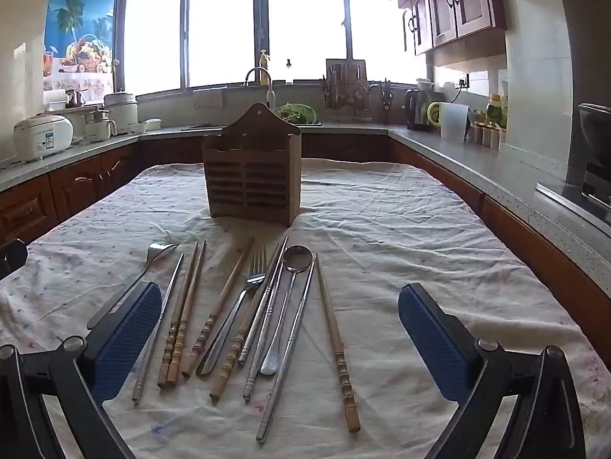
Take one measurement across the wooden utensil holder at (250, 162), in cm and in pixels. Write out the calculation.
True size ~ 19.1 cm
Edge pixels: (250, 219), (252, 105)
Apparent size = sqrt((252 - 250)**2 + (219 - 105)**2) = 114 px
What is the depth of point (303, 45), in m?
1.924
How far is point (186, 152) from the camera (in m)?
1.540
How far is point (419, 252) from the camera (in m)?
0.331
